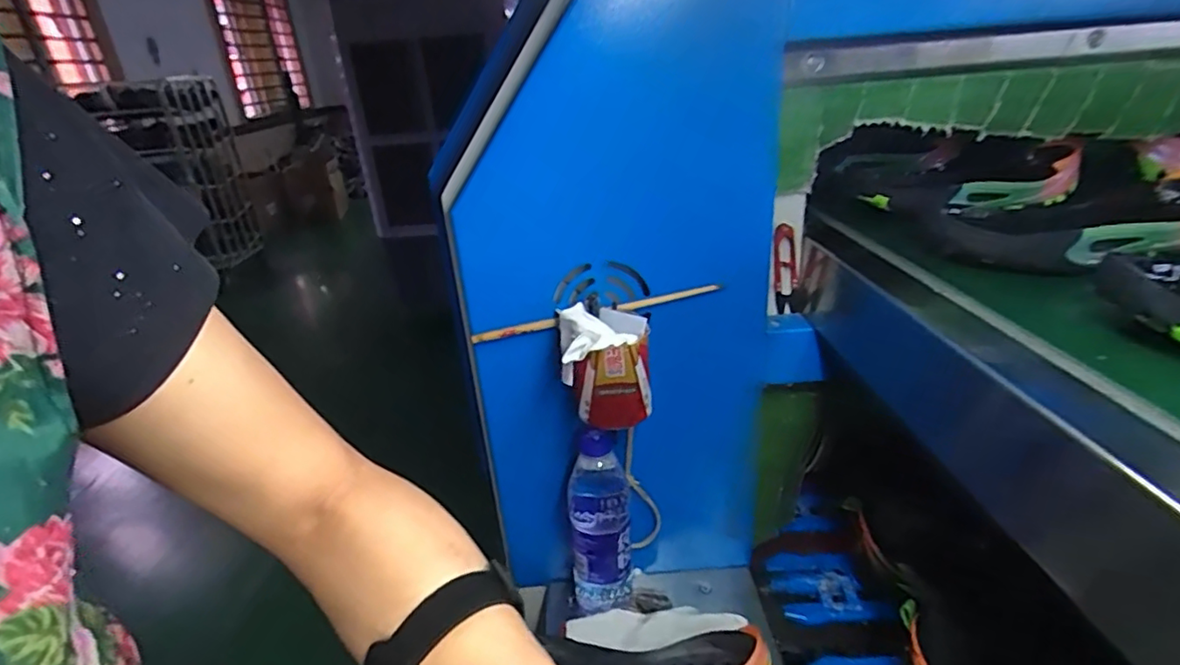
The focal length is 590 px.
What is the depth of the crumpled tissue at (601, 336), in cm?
48.8
